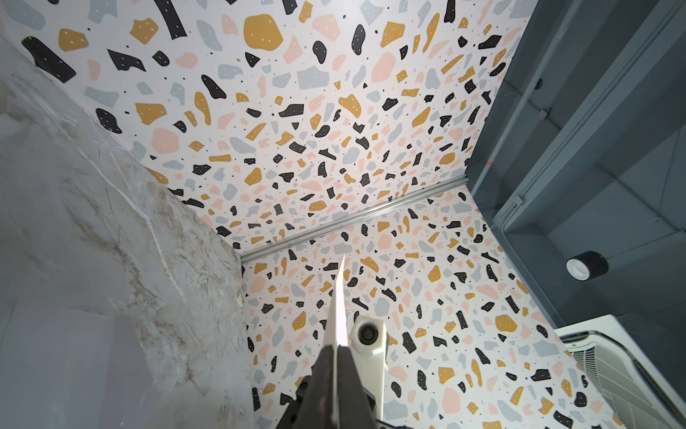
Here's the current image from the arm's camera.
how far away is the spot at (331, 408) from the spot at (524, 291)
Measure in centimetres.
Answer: 99.3 centimetres
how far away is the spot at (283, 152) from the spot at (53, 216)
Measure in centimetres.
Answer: 42.8 centimetres
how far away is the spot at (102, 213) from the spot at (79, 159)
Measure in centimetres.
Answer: 8.1 centimetres
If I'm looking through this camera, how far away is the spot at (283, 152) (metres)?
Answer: 0.634 metres
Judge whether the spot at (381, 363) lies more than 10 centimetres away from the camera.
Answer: yes
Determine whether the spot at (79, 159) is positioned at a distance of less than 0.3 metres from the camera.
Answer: no
